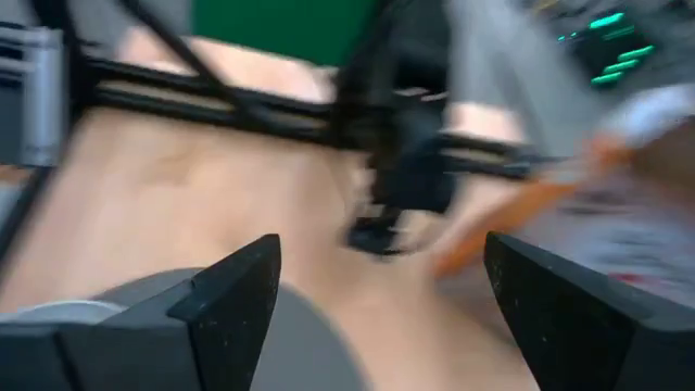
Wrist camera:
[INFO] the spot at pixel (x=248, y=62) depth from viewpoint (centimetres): 59.1
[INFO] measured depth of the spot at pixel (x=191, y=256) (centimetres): 40.5
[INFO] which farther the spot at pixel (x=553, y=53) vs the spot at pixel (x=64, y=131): spot at pixel (x=553, y=53)
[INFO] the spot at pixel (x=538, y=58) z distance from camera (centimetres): 285.3
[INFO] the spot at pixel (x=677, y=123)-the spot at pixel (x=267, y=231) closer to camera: spot at pixel (x=677, y=123)
